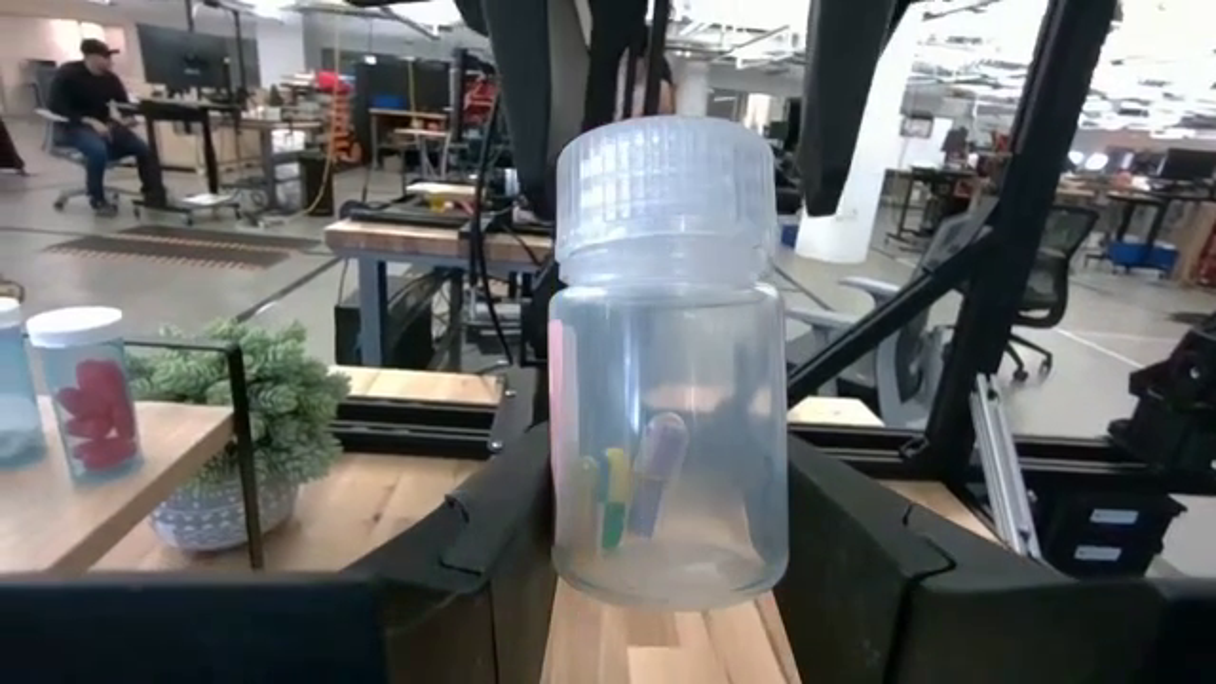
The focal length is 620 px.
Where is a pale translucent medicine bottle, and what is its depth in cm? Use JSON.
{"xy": [665, 361], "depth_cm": 8.0}
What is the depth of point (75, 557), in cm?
19.9
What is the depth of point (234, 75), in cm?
477.9
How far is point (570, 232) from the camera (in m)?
0.088
